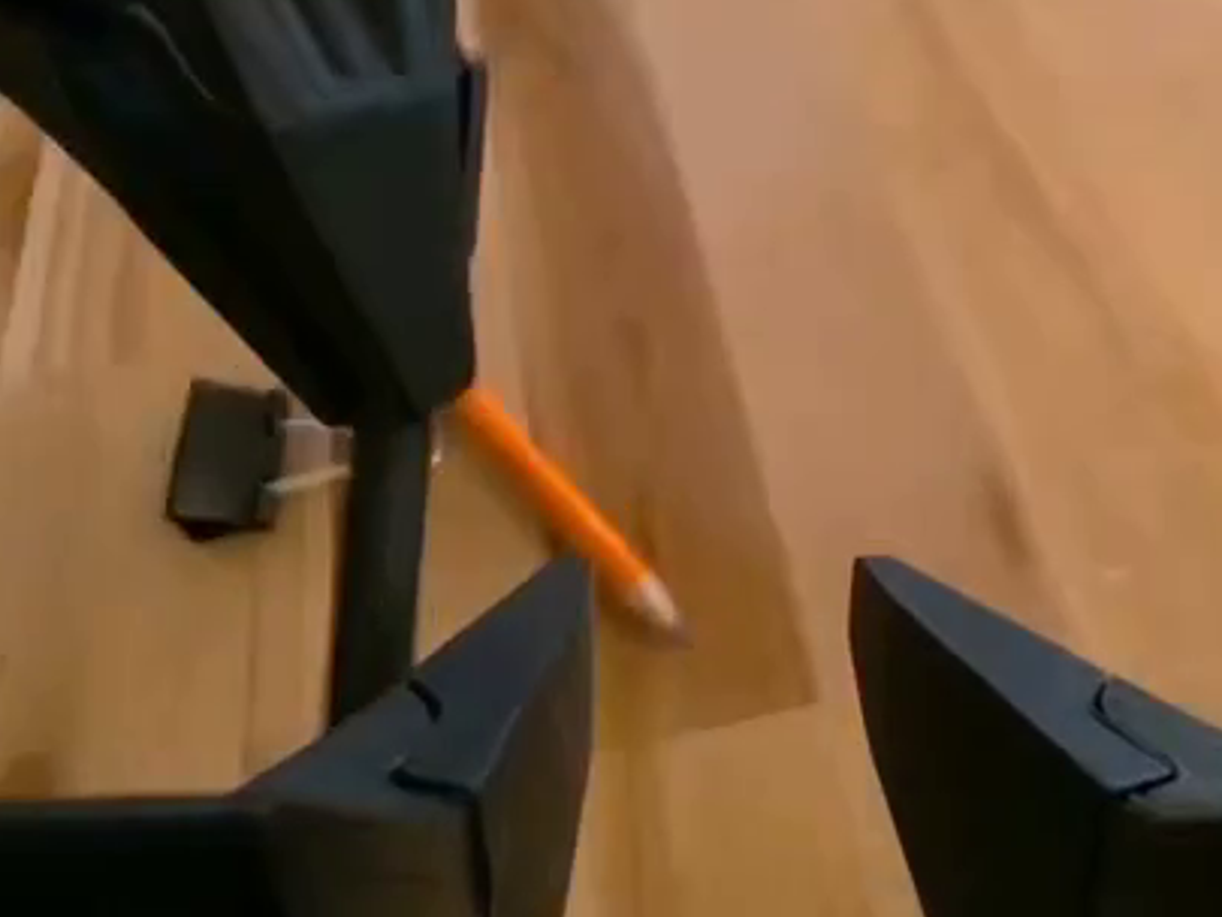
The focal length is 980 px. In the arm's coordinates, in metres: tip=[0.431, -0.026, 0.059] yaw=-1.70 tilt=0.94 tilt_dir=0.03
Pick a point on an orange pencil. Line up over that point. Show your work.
Orange pencil: at (574, 517)
Where the gripper would land: (787, 734)
Error right in the image ≈ -0.037 m
Error up in the image ≈ 0.042 m
Image right, in the arm's axes = (cos(yaw), sin(yaw)) = (cos(-1.70), sin(-1.70)) = (-0.129, -0.992)
Image up, in the arm's axes = (-sin(yaw), cos(yaw)) = (0.992, -0.129)
Move = error right · image right + error up · image up = -0.037 · (-0.129, -0.992) + 0.042 · (0.992, -0.129) = (0.046, 0.031) m
Target = tip + move = (0.431, -0.026) + (0.046, 0.031) = (0.477, 0.005) m
Distance to move = √(0.046² + 0.031²) = 0.055 m
Lined up to begin with (within 0.02 m)? 0.055 ≥ 0.02, so no
